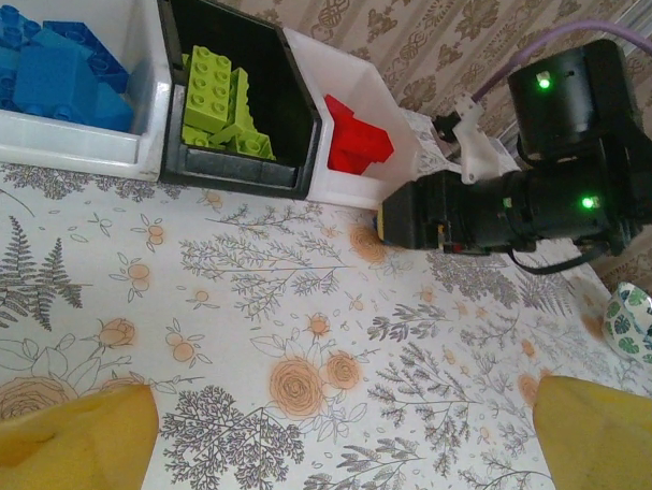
Comparing the surface at (260, 75) with the surface at (168, 466), the object at greater depth is the surface at (260, 75).
The extra depth of the surface at (409, 178) over the surface at (320, 454) is 15.4 cm.
The distance from the surface at (363, 470) to the surface at (260, 75) is 36.5 cm.
The distance between the lens and the surface at (363, 470) is 26.9 cm.
